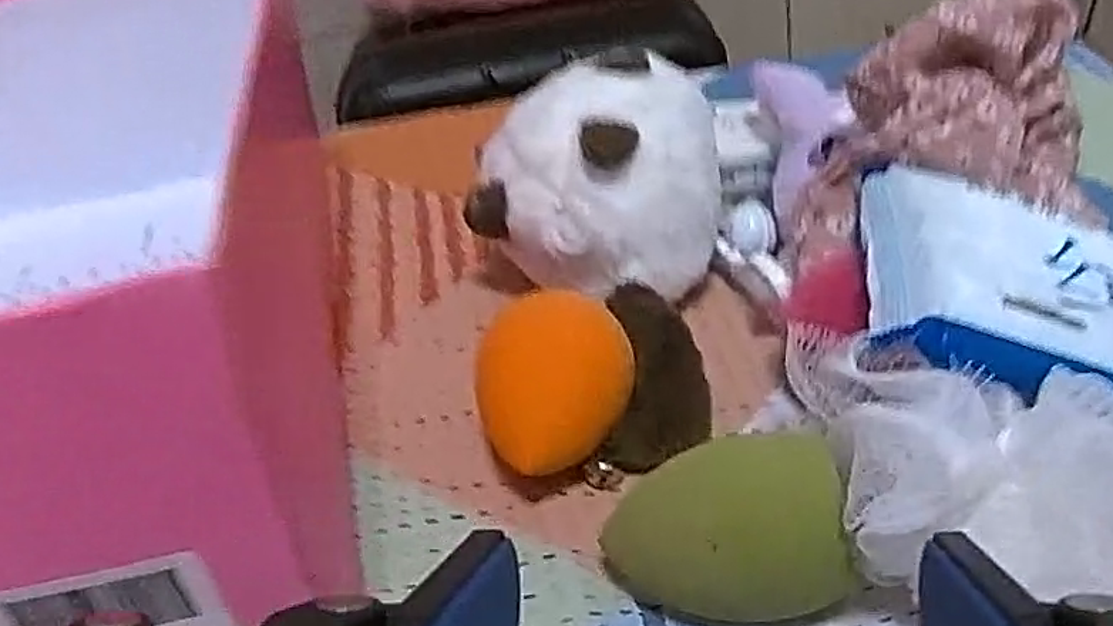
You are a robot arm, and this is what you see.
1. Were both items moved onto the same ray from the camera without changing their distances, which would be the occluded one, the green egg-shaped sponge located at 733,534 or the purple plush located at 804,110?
The purple plush.
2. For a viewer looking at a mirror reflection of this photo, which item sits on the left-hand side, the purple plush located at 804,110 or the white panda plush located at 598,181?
The purple plush.
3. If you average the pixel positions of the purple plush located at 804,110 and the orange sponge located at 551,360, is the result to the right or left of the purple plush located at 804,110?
Left.
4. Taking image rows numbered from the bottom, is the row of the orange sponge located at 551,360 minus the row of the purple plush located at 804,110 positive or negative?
Negative.
